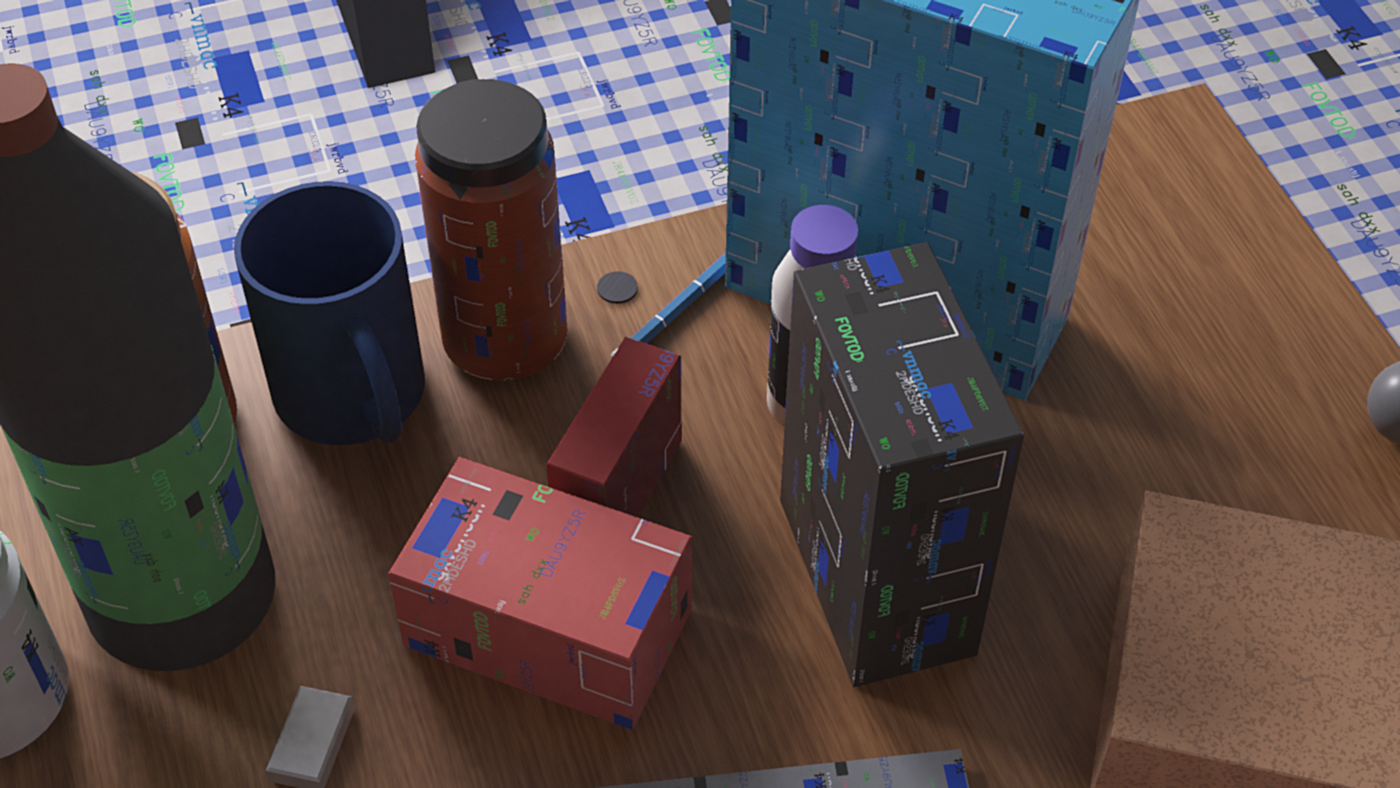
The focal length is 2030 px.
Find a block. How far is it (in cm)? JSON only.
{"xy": [310, 738], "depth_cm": 87.7}
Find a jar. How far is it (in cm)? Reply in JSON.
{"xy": [492, 228], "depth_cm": 92.4}
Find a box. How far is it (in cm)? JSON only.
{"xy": [894, 461], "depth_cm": 78.1}
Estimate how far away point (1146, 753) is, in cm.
82.4
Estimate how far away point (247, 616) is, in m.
0.914
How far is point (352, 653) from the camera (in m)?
0.918
